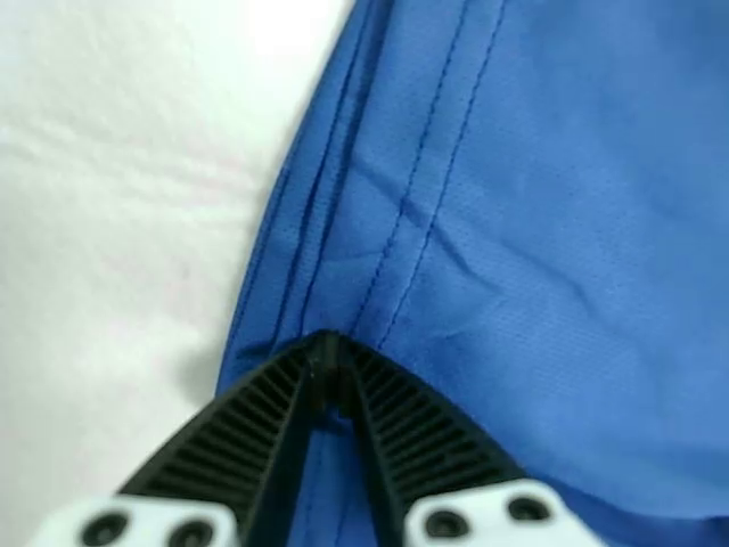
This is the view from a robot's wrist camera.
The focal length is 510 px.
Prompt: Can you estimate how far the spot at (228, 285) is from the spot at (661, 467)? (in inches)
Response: 4.7 inches

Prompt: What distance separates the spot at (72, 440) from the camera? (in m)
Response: 0.126 meters

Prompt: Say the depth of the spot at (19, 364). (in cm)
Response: 12.0 centimeters

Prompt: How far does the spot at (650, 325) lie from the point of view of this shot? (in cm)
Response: 12.2 centimeters

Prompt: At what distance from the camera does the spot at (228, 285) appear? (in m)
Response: 0.116 meters

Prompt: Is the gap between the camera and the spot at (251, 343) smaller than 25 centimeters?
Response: yes

